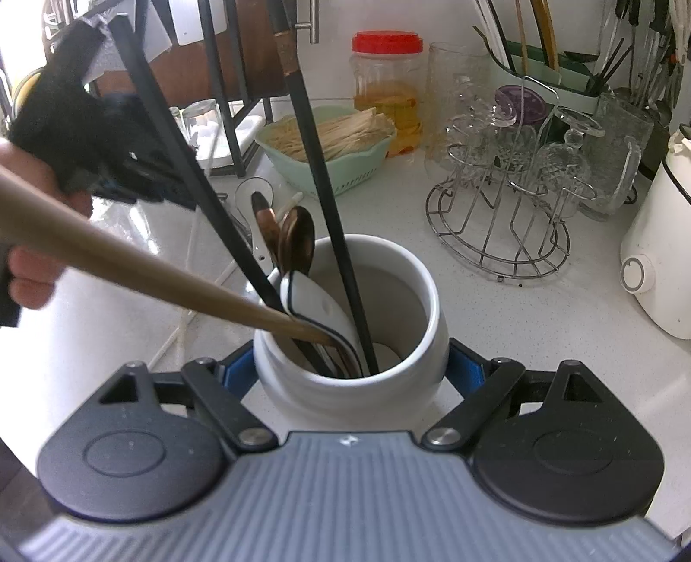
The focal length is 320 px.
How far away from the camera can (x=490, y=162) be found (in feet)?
0.981

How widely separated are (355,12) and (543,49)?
0.272 metres

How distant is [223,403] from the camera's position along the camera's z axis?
0.219 feet

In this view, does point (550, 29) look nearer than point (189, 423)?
No

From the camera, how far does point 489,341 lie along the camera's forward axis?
240mm

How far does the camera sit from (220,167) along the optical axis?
40.0cm

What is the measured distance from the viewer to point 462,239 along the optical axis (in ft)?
1.002

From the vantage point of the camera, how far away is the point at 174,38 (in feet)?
0.931

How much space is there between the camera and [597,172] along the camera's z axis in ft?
0.848

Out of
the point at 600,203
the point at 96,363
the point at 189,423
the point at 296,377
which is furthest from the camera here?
the point at 600,203

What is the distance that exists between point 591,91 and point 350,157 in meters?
0.367

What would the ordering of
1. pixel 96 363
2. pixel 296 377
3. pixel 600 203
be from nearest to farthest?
pixel 296 377
pixel 96 363
pixel 600 203

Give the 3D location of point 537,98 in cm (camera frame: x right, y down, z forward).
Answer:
(18.5, -16.6, 24.4)

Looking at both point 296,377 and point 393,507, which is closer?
point 393,507

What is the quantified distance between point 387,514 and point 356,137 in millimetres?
316

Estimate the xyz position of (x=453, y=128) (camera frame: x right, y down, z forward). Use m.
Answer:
(0.107, -0.144, 0.299)

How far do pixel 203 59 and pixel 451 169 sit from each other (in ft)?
1.305

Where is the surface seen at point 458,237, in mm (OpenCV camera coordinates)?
(108, -28, 307)

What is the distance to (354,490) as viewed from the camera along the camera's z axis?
0.043 meters

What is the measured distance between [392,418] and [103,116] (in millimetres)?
220

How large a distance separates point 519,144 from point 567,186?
6.9cm

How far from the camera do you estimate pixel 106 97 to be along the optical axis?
128 millimetres

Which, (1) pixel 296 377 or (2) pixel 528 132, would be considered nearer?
(1) pixel 296 377
